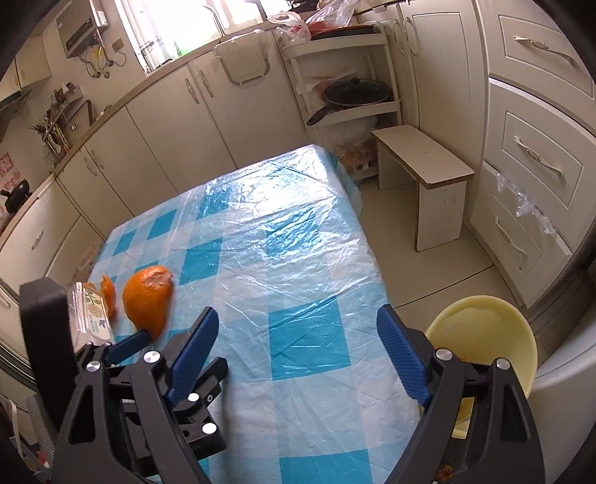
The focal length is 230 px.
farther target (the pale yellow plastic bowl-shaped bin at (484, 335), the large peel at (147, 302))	pale yellow plastic bowl-shaped bin
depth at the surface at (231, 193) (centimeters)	32.7
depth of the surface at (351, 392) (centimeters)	11.9
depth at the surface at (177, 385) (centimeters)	6.4
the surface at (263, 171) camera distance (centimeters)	33.9
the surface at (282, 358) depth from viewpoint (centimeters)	15.0
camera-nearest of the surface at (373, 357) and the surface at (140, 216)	surface at (373, 357)
